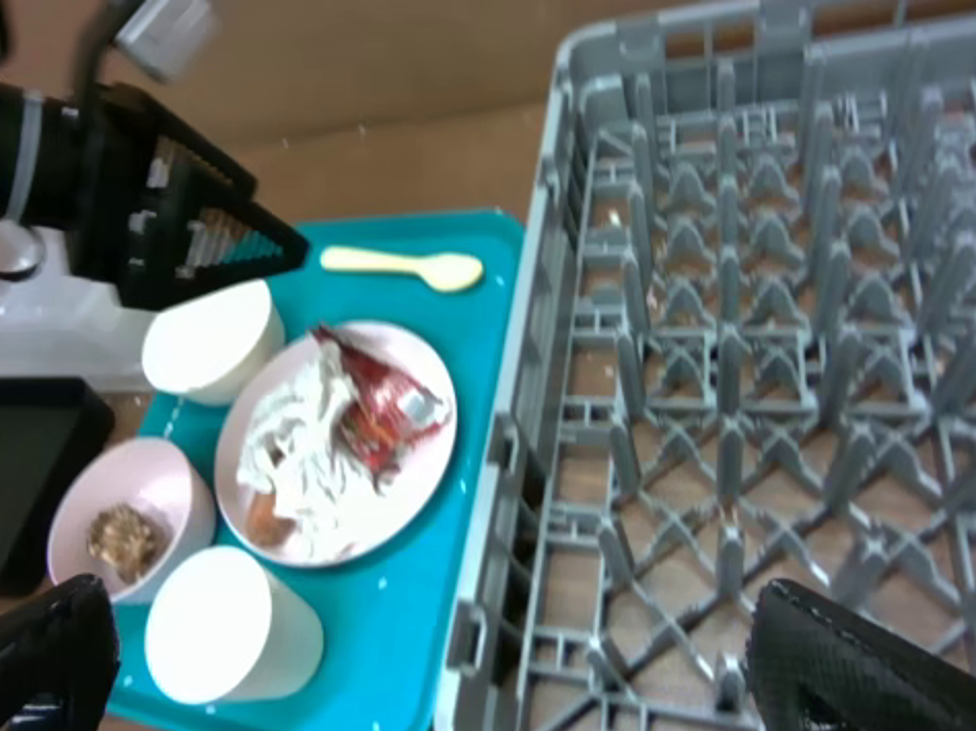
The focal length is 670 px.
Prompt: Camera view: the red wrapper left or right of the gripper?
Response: left

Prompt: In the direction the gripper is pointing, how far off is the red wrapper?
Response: 34cm

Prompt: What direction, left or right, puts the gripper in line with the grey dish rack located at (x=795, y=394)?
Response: right

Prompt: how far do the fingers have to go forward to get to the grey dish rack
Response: 28cm

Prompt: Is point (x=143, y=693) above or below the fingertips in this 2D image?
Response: below

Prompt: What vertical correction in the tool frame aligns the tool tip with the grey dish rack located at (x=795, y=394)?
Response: down: 11cm

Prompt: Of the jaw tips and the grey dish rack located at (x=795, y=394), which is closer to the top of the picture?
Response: the grey dish rack located at (x=795, y=394)

